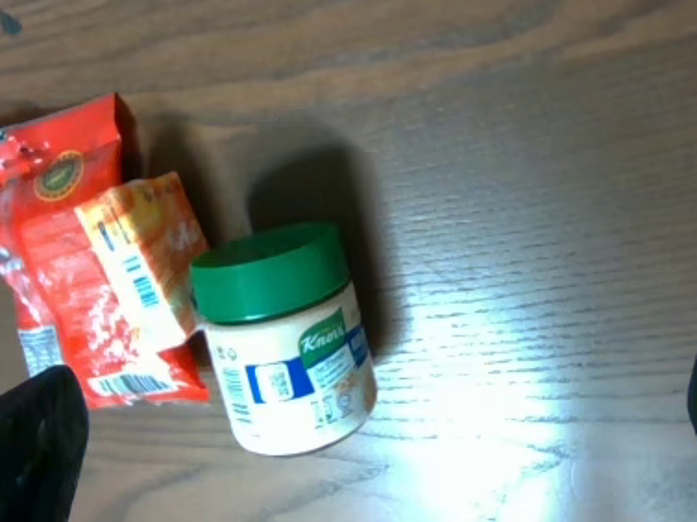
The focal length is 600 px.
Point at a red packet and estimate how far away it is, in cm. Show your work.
Pixel: (37, 167)
Edge pixels: (18, 127), (105, 404)
Apparent span = √((105 - 18)² + (404 - 127)²) = 290 px
True span ≈ 15.0 cm
Distance from the camera = focal length · true span / apparent span = 600 · 15.0 / 290 = 31.0 cm
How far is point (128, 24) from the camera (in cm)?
29.5
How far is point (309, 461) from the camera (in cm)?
31.6
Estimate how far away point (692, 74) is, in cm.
23.1
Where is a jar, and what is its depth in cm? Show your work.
Pixel: (272, 280)
Edge pixels: (213, 361), (359, 321)
Apparent span = √((359 - 213)² + (361 - 321)²) = 151 px
True span ≈ 6.1 cm
Distance from the camera = focal length · true span / apparent span = 600 · 6.1 / 151 = 24.2 cm
